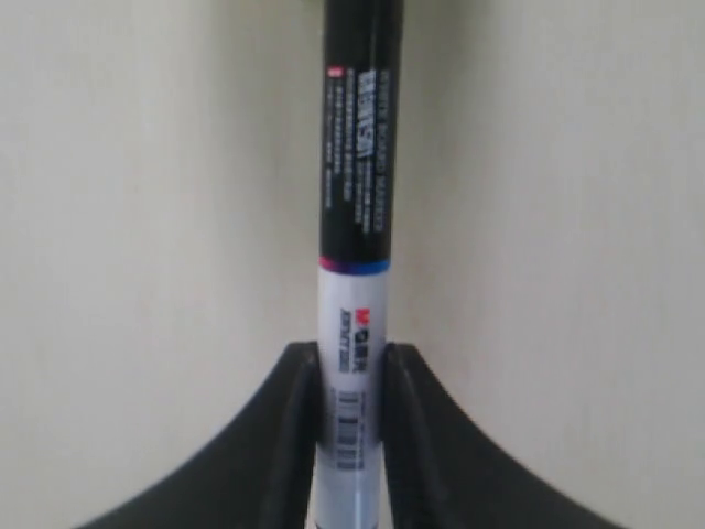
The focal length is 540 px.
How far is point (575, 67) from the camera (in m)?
0.121
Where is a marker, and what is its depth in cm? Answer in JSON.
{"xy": [364, 28], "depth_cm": 9.0}
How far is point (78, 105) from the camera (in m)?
0.181
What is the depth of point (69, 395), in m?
0.211
